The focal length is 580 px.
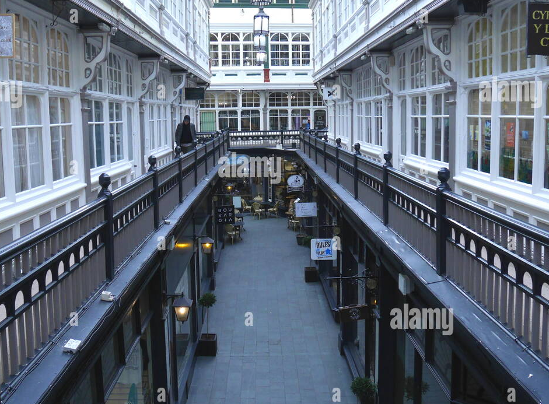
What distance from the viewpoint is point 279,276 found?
856 inches

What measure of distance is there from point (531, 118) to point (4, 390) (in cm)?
636

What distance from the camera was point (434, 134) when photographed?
453 inches

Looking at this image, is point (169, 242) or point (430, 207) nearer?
point (430, 207)

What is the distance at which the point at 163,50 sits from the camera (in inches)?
606

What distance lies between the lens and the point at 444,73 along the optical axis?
9.43 meters

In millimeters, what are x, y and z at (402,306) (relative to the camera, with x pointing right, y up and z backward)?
(1814, -1487, -8268)

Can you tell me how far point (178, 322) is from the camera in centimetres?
1235

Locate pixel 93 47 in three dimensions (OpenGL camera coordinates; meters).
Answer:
(-3.48, 2.98, -10.92)

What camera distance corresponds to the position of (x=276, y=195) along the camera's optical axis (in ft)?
125

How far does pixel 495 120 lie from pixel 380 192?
1873 mm

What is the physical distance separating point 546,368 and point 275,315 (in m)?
14.3

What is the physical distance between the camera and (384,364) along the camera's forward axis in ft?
32.1

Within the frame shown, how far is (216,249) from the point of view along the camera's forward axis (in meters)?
23.8

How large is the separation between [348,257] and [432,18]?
7.06 metres

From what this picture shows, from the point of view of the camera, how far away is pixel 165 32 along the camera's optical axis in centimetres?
1668

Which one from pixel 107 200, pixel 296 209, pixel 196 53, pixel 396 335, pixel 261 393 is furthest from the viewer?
pixel 196 53

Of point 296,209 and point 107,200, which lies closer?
point 107,200

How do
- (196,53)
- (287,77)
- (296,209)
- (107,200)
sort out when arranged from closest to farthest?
(107,200), (296,209), (196,53), (287,77)

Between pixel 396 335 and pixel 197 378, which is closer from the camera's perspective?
pixel 396 335

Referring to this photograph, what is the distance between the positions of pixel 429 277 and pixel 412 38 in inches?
330

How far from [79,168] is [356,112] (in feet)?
44.5

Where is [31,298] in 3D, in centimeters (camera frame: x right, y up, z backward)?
(-163, -65, -380)
